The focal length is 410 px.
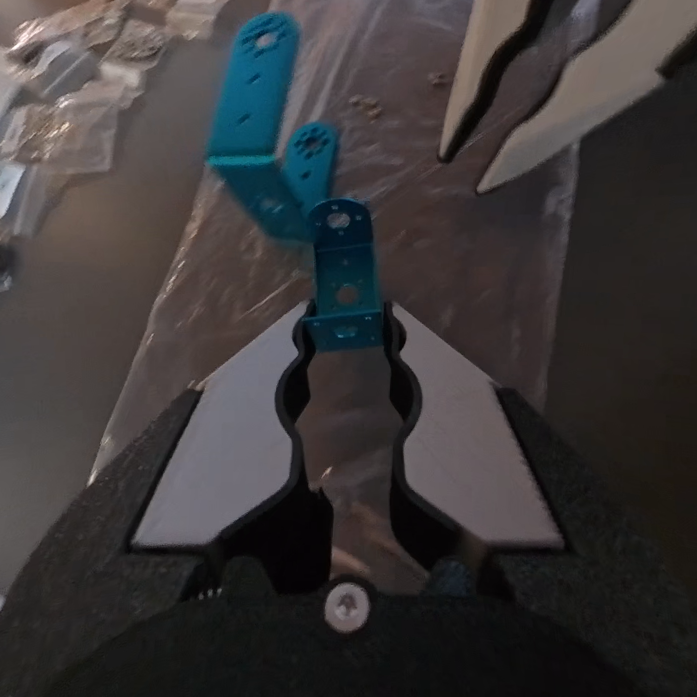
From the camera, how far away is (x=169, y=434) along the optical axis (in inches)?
3.23

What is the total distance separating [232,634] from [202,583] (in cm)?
1.4

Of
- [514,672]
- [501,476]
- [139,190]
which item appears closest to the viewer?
[514,672]

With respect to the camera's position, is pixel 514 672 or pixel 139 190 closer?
pixel 514 672

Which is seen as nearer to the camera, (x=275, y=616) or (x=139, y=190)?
(x=275, y=616)

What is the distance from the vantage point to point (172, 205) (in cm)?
21.1

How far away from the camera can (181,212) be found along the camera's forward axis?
0.209 m

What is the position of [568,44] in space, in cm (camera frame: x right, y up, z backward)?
(10.3, 14.1, -18.6)

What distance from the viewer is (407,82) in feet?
0.658

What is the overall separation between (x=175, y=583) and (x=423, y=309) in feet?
0.434

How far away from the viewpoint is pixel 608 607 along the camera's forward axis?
55 millimetres

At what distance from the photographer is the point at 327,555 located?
0.149 meters

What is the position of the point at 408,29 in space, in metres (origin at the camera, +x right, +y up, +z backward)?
(0.031, 0.166, -0.210)

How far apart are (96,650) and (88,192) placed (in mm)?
243

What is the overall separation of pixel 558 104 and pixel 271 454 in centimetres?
14.1

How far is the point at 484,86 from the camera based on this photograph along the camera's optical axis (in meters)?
0.142

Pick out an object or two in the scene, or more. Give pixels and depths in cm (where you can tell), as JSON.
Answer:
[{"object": "clear plastic sheet", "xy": [445, 254]}, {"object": "small blue perforated metal bracket", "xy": [343, 275], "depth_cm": 14.8}, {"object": "larger blue U-shaped bracket", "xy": [257, 123], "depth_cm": 14.0}]

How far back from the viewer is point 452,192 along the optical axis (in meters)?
0.179
